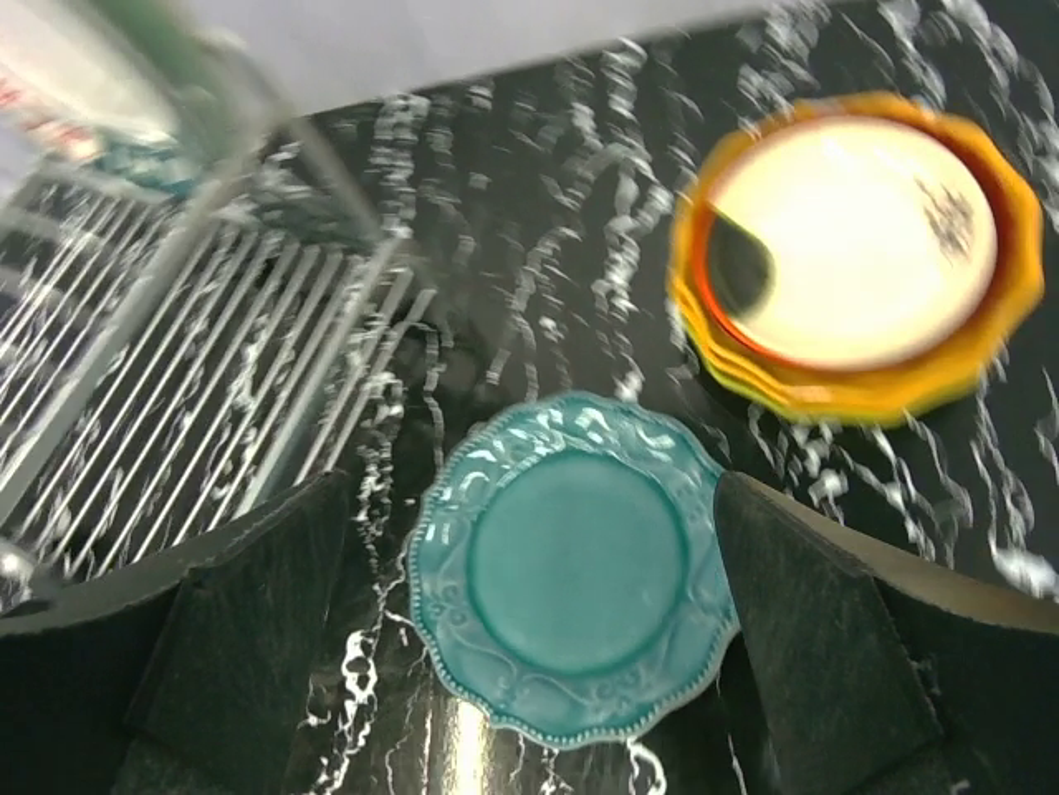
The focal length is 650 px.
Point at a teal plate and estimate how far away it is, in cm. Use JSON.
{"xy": [575, 611], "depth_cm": 38.5}
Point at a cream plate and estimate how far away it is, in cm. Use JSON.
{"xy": [872, 219], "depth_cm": 37.2}
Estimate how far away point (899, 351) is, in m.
0.342
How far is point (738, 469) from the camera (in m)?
0.398
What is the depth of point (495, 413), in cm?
46.1
